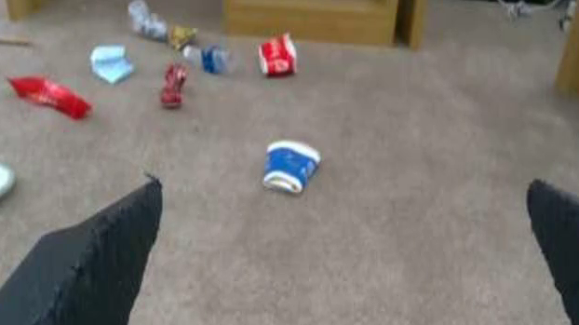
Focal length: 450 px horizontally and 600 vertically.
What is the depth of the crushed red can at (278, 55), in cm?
126.7
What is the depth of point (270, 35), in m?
1.497
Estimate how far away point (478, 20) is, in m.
1.892
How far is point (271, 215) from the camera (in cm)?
84.5
